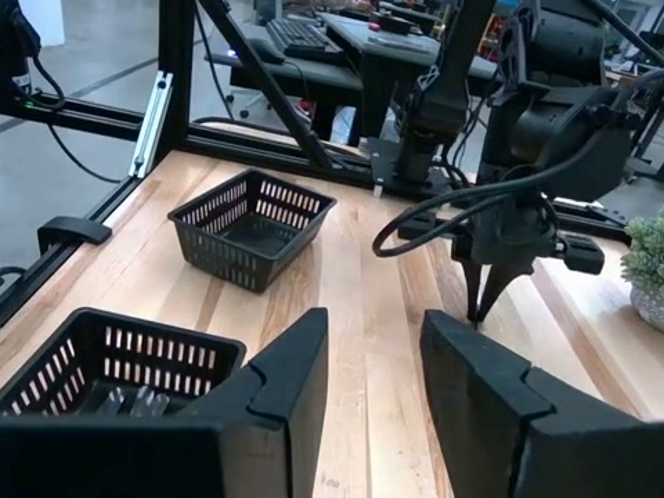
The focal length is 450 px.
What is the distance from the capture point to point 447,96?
1.950 feet

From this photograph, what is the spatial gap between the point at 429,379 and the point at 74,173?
2.631 m

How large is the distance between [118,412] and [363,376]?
179 mm

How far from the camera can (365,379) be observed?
0.360m

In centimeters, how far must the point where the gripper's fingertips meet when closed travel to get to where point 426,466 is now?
23.9

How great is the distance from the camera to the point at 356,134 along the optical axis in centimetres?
112.0

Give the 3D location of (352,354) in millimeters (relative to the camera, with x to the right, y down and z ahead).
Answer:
(17, 90, 381)

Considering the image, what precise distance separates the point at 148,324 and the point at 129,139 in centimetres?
47.4

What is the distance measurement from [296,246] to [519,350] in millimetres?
238

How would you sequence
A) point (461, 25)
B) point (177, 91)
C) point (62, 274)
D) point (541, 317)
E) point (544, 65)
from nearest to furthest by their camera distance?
point (544, 65)
point (62, 274)
point (541, 317)
point (461, 25)
point (177, 91)

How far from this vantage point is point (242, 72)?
0.986m

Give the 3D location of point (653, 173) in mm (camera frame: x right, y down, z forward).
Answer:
(3016, -706, 4179)

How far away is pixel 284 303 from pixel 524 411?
36.8cm

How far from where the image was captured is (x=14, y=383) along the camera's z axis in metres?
0.230

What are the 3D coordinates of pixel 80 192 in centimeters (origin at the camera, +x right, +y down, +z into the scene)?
(-121.6, -27.1, 216.7)

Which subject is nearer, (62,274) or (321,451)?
(321,451)

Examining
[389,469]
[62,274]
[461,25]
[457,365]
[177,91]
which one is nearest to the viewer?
[457,365]

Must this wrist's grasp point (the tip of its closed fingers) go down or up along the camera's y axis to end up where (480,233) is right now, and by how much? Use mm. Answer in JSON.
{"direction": "up", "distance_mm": 32}

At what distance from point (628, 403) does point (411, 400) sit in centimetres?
21.1

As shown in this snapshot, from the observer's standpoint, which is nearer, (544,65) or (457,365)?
(457,365)

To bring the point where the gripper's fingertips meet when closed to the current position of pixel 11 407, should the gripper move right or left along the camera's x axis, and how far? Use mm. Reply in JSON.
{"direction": "left", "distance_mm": 176}

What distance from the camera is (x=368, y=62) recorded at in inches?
40.10

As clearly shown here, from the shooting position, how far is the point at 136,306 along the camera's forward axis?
1.229 feet

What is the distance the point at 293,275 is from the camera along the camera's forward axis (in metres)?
0.460

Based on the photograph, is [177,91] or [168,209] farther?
[177,91]

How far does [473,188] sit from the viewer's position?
0.343m

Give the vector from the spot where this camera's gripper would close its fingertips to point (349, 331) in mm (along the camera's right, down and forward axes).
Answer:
(5, 55, 296)
